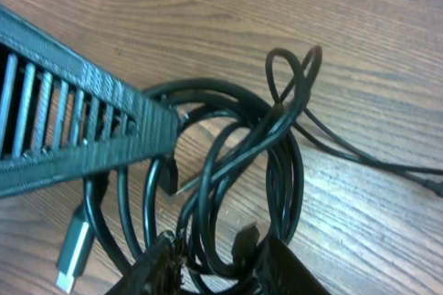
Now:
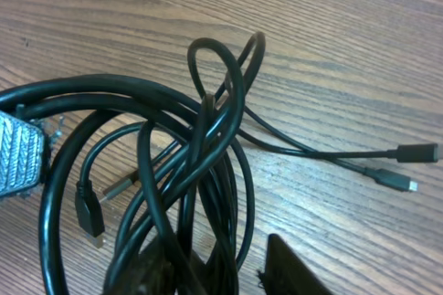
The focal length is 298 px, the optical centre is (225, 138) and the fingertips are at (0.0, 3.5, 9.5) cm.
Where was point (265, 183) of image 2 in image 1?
[323, 184]
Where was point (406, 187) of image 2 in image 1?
out of view
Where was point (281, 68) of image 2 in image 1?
[343, 79]
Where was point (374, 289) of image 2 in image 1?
out of view
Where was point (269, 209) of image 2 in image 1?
[326, 209]
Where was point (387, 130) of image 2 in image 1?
out of view
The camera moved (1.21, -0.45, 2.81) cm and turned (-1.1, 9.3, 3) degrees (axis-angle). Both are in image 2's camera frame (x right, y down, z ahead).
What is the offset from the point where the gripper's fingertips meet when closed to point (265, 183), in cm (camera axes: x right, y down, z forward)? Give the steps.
In image 1: (323, 184)
Lens distortion: small
Without the rotation = (323, 184) rotated by (1.1, -9.3, -3) degrees = (274, 173)
Disparity in y = 173 − 183 = -10 px
Pixels from centre = 173 − 138 = 35 px
Depth = (focal length × move down − pixels from centre × move ahead) ÷ disparity = (298 × (-0.45) − 35 × 2.81) ÷ (-10) = (-134.1 − 98.35) ÷ (-10) = -232.45 ÷ (-10) = 23.2 cm
Right of the camera = (x − centre x) × depth ÷ focal length = (265 − 225) × 23.2 ÷ 298 = 3.1 cm
Down from the camera = (y − centre y) × depth ÷ focal length = (183 − 138) × 23.2 ÷ 298 = 3.5 cm
From the fingertips = (right, down, depth) − fingertips = (3.1, 3.5, 23.2) − (0.0, 3.5, 9.5) = (3.1, 0.0, 13.7) cm
Between the fingers? no
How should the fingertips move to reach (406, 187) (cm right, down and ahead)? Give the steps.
In image 1: out of view, so can't triangulate
Depth by eye ≈ 23.2 cm
Right of the camera = (x − centre x) × depth ÷ focal length = (406 − 225) × 23.2 ÷ 298 = 14.1 cm
Down from the camera = (y − centre y) × depth ÷ focal length = (187 − 138) × 23.2 ÷ 298 = 3.8 cm
From the fingertips = (right, down, depth) − fingertips = (14.1, 3.8, 23.2) − (0.0, 3.5, 9.5) = (14.1, 0.3, 13.7) cm
Between the fingers? no
